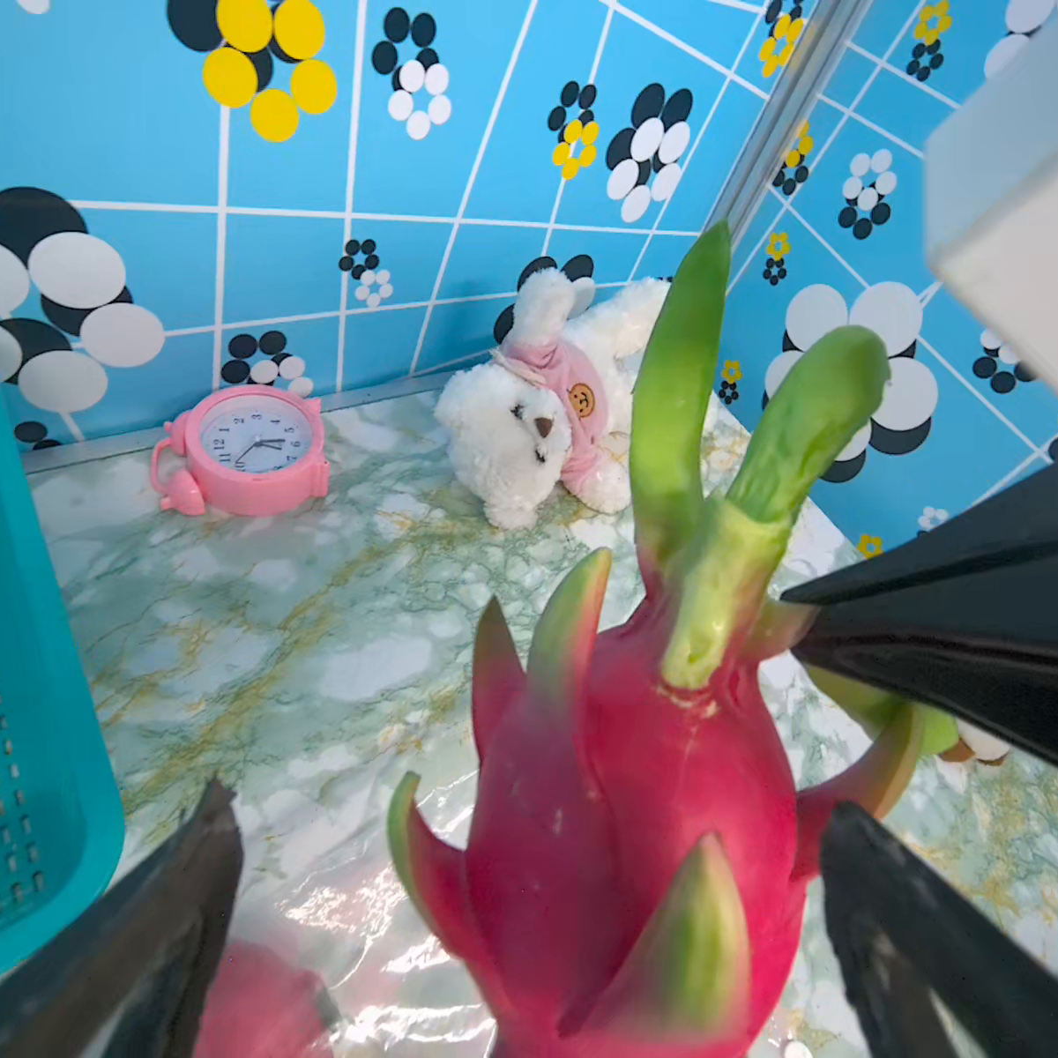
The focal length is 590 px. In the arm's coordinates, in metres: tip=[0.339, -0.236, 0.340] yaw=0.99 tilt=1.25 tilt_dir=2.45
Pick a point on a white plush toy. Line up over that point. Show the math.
White plush toy: at (527, 430)
Where the gripper would land: (344, 1020)
Error right in the image ≈ 0.076 m
Error up in the image ≈ 0.367 m
Image right, in the arm's axes = (cos(yaw), sin(yaw)) = (cos(0.99), sin(0.99)) = (0.549, 0.836)
Image up, in the arm's axes = (-sin(yaw), cos(yaw)) = (-0.836, 0.549)
Move = error right × image right + error up × image up = 0.076 × (0.549, 0.836) + 0.367 × (-0.836, 0.549) = (-0.265, 0.265) m
New position = tip + move = (0.339, -0.236) + (-0.265, 0.265) = (0.074, 0.029) m
Length of the move = √((-0.265)² + 0.265²) = 0.375 m
Lined up to begin with (within 0.02 m)? 0.375 ≥ 0.02, so no
